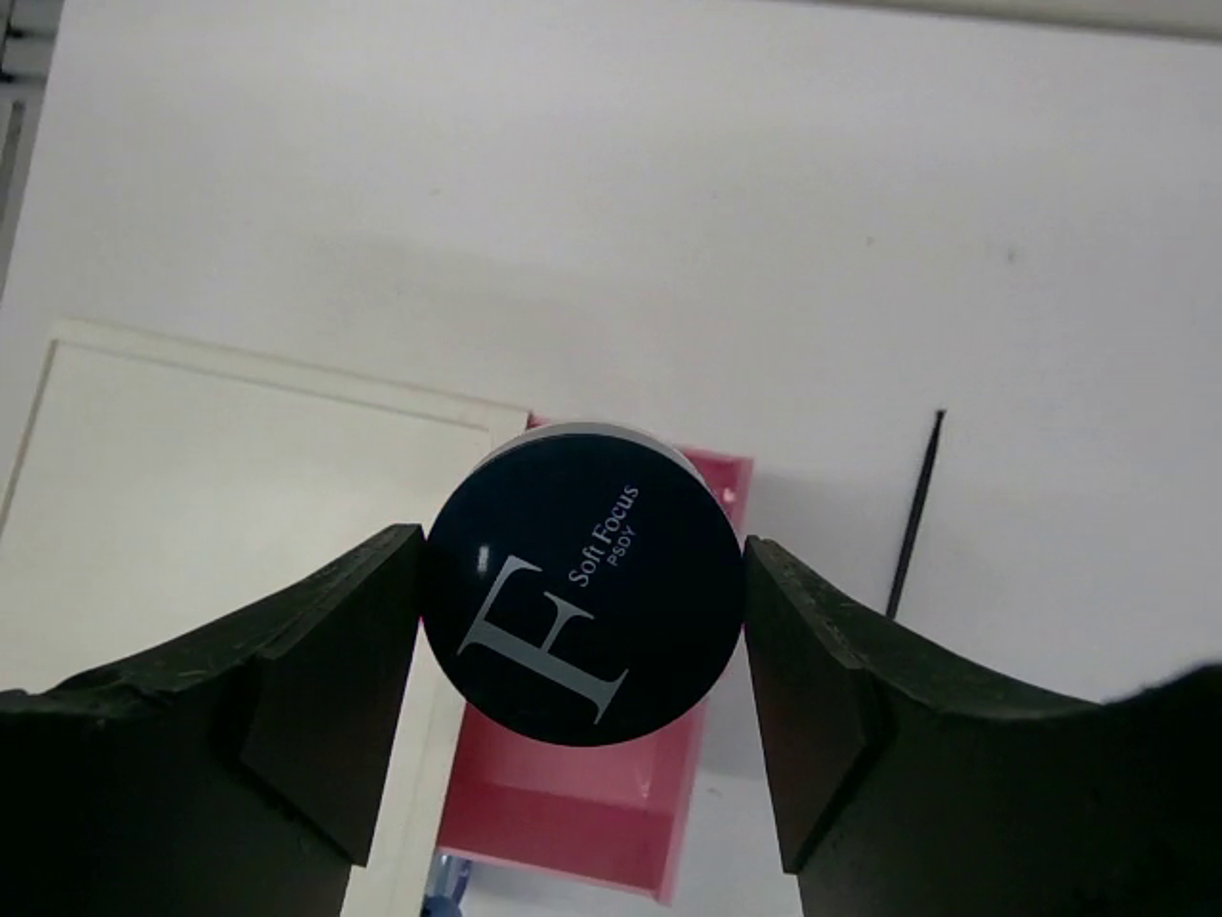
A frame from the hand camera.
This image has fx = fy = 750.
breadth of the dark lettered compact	5.8 cm
